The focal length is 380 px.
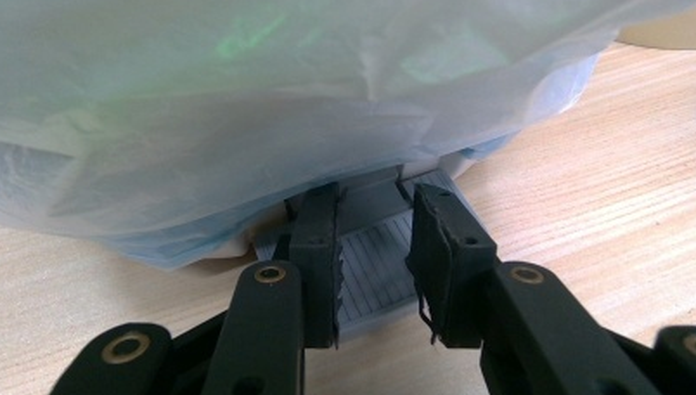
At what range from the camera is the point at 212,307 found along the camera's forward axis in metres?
0.112

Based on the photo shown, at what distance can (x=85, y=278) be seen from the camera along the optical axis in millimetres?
118

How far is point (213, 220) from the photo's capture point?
3.60 inches

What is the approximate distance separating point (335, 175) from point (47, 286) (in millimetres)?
98

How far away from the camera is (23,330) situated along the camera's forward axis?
0.107 metres

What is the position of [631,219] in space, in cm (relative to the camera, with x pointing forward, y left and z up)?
(14.6, -11.1, -0.9)

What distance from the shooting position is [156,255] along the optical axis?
0.092 meters

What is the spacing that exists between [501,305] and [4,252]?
148 mm

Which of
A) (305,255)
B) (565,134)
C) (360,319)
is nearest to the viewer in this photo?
(305,255)

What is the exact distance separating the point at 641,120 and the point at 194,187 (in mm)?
212

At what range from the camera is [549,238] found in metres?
0.138

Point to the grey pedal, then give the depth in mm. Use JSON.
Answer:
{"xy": [373, 274], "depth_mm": 100}

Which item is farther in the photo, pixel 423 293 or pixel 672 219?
pixel 672 219

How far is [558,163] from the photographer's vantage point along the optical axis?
0.163 m

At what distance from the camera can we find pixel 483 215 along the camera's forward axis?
0.464 ft

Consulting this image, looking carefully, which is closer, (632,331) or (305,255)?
(305,255)

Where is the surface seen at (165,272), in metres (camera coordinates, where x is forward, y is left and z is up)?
(0.120, 0.059, -0.024)

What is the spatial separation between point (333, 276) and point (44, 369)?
0.293ft
